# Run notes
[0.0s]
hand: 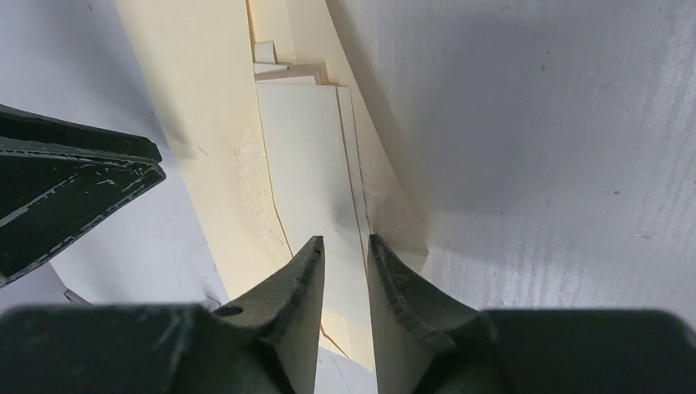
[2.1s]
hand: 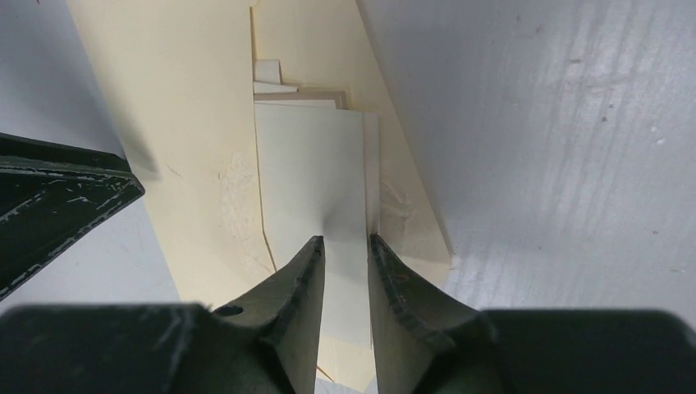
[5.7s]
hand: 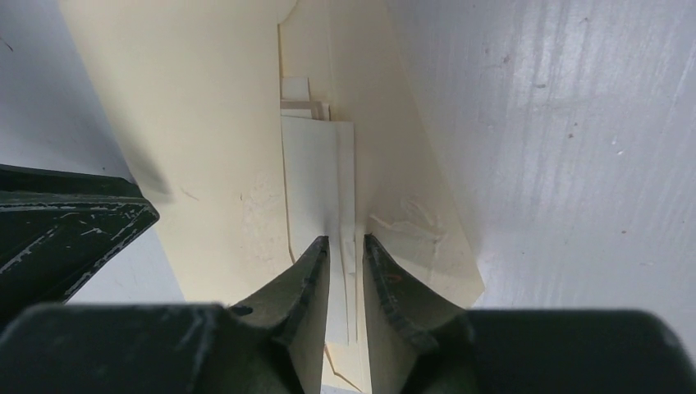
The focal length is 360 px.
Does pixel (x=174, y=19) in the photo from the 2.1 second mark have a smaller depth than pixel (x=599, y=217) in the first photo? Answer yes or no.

no

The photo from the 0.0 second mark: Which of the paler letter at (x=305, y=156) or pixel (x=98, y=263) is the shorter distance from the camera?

the paler letter at (x=305, y=156)

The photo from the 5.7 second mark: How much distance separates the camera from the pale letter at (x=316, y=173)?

14.6 cm

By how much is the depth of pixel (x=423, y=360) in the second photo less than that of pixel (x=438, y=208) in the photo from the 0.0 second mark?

8.5 cm

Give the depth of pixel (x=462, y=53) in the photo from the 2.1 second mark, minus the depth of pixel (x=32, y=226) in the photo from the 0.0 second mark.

-5.6 cm

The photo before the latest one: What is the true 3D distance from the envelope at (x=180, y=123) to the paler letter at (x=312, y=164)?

6.7 cm

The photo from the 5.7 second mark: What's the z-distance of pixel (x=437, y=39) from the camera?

11.2 cm

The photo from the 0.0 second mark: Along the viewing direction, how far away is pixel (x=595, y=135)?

9.8 cm

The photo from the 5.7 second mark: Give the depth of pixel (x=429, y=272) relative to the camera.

15.8 cm

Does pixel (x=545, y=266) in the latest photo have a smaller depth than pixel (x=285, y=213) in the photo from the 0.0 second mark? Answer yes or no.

yes

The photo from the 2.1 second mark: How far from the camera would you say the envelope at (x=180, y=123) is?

16.1 cm

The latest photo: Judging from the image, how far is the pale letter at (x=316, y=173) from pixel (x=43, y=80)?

13.6 cm

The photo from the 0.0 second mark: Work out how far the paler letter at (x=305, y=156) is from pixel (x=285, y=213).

4.0 cm

